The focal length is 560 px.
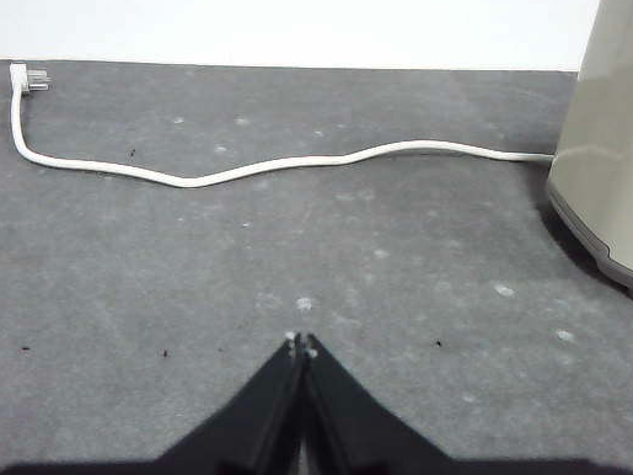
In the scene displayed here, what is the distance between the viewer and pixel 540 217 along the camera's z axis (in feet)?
1.403

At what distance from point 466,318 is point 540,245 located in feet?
0.348

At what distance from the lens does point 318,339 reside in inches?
11.97

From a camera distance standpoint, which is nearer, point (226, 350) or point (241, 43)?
point (226, 350)

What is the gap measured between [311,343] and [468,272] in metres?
0.255

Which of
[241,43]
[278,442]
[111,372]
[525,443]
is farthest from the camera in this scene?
[241,43]

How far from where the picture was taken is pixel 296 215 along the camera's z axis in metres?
0.413

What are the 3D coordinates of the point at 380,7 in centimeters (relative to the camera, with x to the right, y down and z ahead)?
(8.0, -28.9, 71.0)

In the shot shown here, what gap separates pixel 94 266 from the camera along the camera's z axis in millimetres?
349

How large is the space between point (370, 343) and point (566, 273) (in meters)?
0.150

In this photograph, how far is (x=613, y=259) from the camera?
33.9 cm

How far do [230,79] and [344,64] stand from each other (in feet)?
0.536

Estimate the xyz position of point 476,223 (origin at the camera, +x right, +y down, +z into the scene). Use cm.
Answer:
(11.8, -1.0, 41.6)

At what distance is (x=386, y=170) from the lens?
1.592ft

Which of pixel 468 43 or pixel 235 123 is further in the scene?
pixel 468 43

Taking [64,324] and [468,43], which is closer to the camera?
[64,324]

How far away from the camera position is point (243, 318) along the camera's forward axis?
0.315 metres

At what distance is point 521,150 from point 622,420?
31.7 cm

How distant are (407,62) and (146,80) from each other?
0.340m

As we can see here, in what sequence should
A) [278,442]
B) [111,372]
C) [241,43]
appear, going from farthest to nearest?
[241,43], [111,372], [278,442]

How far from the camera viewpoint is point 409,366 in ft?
0.954

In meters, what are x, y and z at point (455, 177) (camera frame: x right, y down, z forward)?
(0.118, -0.051, 0.477)

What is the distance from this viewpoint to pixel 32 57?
70.0 cm
